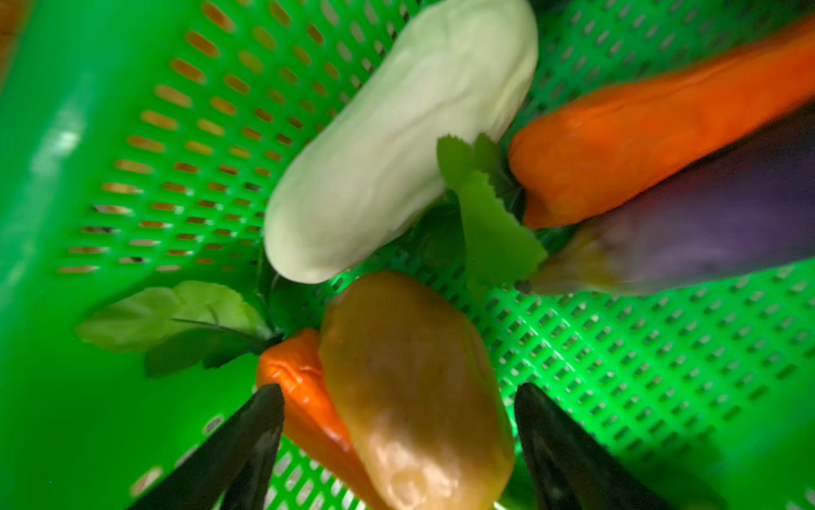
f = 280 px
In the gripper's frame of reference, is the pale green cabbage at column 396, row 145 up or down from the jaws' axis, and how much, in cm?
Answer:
up 7.3
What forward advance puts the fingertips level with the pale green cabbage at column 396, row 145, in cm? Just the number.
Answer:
2.6
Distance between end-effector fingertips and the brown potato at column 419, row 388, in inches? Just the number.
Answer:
0.3
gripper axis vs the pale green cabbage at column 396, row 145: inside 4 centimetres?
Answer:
no
